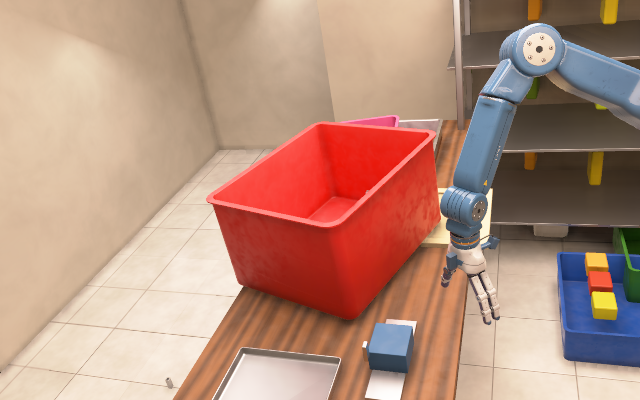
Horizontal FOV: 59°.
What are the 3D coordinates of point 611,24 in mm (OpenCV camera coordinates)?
(1289, -776, 2514)

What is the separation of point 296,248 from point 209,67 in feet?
10.202

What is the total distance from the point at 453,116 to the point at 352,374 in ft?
6.514

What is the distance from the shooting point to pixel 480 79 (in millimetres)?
2879

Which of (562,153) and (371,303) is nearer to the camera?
(371,303)

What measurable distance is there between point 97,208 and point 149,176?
53.1 cm

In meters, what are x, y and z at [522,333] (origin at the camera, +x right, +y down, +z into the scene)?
(0.845, 0.557, 2.372)

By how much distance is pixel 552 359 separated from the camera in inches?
87.75

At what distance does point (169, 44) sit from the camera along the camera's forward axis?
393.5cm

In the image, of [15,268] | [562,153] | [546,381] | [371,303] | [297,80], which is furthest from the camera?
[297,80]

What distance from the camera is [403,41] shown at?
9.490ft

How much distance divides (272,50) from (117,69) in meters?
1.112

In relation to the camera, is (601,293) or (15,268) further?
(15,268)

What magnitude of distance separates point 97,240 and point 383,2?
2058mm

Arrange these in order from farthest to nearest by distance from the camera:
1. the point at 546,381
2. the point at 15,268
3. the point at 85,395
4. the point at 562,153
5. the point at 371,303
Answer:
the point at 562,153 > the point at 15,268 > the point at 85,395 > the point at 546,381 > the point at 371,303

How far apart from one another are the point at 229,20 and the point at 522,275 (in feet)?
8.660

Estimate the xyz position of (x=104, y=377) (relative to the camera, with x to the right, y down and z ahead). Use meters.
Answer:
(-0.959, 0.790, 2.531)

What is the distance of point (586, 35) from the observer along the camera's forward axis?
243.3 centimetres

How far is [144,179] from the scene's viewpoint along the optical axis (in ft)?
12.098

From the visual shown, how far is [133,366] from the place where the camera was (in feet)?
8.410

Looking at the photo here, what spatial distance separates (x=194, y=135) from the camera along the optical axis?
4257 millimetres

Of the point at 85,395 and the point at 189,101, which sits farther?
the point at 189,101

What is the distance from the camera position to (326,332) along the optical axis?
1481 mm
